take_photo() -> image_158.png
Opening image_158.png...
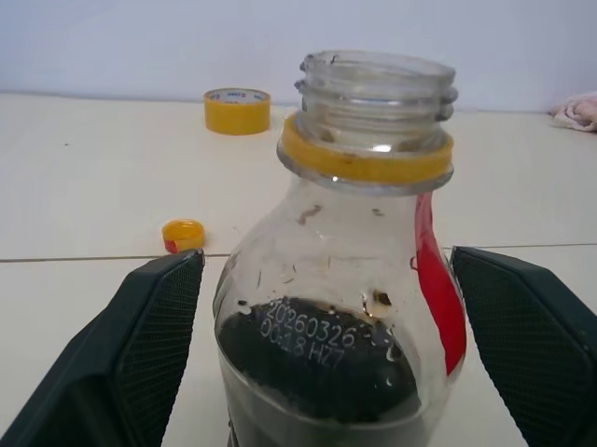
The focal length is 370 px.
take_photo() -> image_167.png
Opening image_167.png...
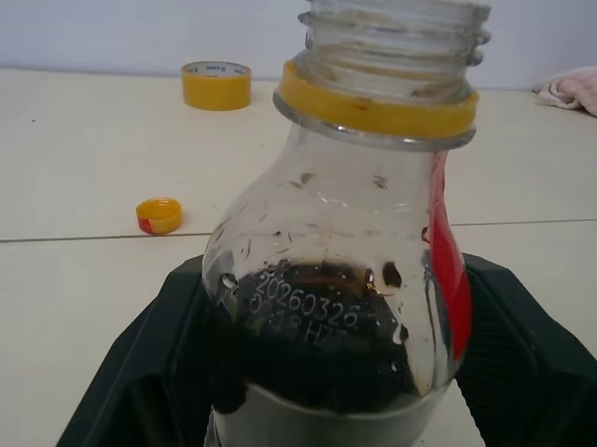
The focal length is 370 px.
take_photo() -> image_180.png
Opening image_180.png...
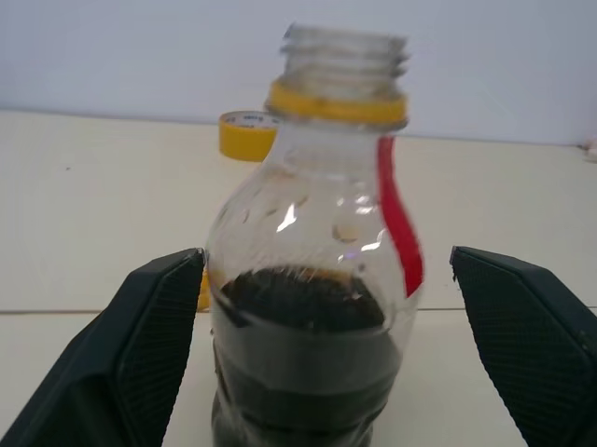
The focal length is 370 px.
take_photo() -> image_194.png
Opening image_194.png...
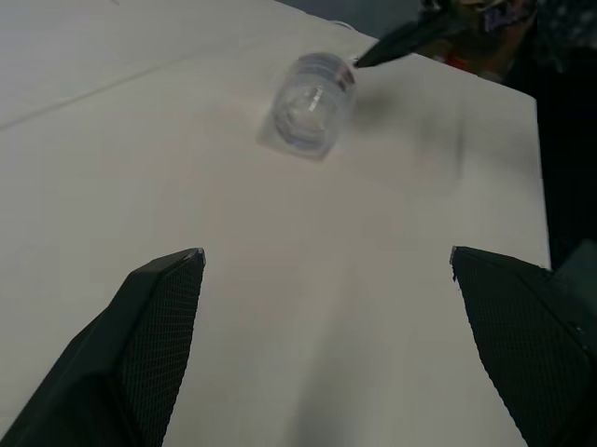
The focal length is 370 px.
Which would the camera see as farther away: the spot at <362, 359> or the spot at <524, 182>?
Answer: the spot at <524, 182>
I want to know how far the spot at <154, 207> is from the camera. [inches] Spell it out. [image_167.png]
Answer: ten inches
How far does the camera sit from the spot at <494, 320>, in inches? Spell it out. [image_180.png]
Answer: three inches
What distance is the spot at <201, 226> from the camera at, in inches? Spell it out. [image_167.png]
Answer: ten inches
